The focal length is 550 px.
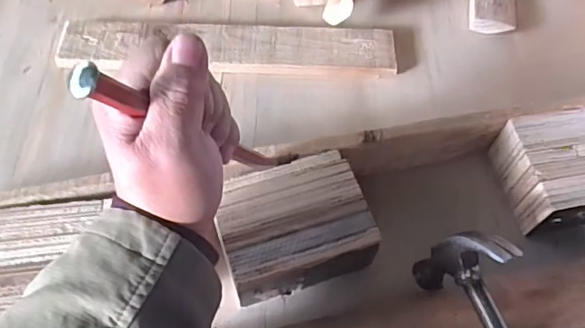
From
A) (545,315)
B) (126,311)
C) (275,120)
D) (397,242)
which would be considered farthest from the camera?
(275,120)

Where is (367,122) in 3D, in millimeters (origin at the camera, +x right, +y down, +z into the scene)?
(76, -43, 557)

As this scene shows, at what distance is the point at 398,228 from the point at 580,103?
199mm

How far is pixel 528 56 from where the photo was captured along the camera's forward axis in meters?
0.605

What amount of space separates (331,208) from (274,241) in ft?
0.179

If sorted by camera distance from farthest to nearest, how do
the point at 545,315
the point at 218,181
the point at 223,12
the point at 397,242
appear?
the point at 223,12 → the point at 397,242 → the point at 545,315 → the point at 218,181

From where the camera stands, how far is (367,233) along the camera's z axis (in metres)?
0.430

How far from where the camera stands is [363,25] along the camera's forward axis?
0.630 meters

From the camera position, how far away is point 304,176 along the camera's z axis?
1.485 ft

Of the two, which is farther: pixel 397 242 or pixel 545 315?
pixel 397 242

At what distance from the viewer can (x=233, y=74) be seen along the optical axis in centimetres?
57.2

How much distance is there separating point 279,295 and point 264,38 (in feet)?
0.928

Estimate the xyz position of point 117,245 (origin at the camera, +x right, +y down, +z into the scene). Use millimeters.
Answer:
(-93, 43, 290)

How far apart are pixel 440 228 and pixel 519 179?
0.081 m

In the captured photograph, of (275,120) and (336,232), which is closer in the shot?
(336,232)

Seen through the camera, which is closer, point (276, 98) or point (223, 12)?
point (276, 98)

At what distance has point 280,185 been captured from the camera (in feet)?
1.464

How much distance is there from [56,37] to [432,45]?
16.55 inches

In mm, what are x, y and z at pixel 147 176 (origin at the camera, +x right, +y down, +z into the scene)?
(-76, 6, 285)

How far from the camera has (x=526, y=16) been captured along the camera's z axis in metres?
0.632

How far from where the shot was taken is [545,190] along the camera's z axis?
1.484 ft

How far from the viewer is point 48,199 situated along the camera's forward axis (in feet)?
1.437

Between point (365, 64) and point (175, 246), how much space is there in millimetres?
355
